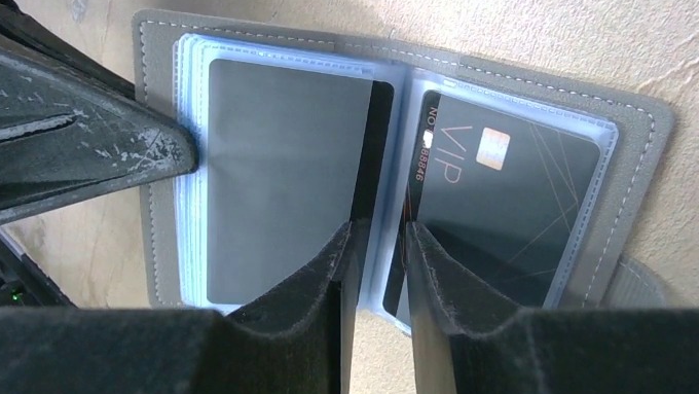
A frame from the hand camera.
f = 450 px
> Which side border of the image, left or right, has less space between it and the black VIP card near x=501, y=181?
Right.
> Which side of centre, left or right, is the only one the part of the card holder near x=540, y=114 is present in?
Right.
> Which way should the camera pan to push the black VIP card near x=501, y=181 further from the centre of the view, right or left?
Left.
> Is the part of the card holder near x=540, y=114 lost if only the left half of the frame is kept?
Yes.
